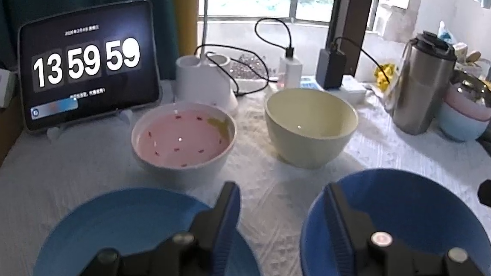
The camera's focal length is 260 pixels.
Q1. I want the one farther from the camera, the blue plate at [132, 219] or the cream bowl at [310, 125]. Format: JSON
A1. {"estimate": "cream bowl"}

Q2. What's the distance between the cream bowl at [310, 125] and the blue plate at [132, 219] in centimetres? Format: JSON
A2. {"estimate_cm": 26.7}

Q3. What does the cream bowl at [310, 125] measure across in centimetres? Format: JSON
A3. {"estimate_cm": 11.4}

